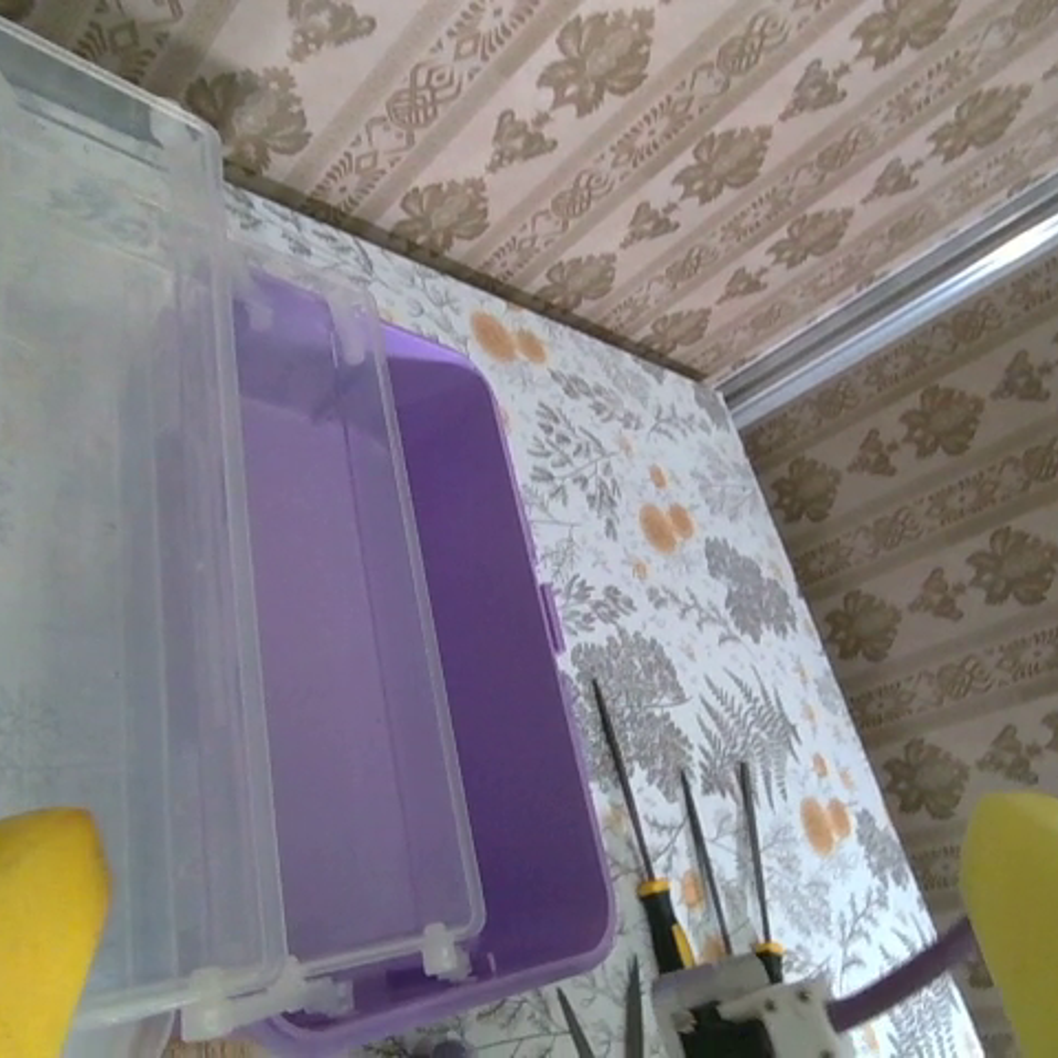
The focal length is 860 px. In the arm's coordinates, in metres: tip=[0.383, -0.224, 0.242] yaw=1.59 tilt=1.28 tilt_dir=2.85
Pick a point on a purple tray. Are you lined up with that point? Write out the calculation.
Purple tray: pixel (488, 664)
Where the gripper would land if lowered straight down: (136, 988)
Offset right in the picture: about 0.151 m
Offset up in the picture: about 0.160 m
Picture right, in the arm's axes = (cos(yaw), sin(yaw)) = (cos(1.59), sin(1.59)) = (-0.019, 1.000)
Picture up, in the arm's axes = (-sin(yaw), cos(yaw)) = (-1.000, -0.019)
Move = offset right * picture right + offset up * picture up = 0.151 * (-0.019, 1.000) + 0.160 * (-1.000, -0.019) = (-0.163, 0.148) m
Target = tip + move = (0.383, -0.224) + (-0.163, 0.148) = (0.220, -0.076) m
Length of the move = sqrt((-0.163)^2 + 0.148^2) = 0.220 m
Lined up (within 0.02 m)? 0.220 >= 0.02, so no
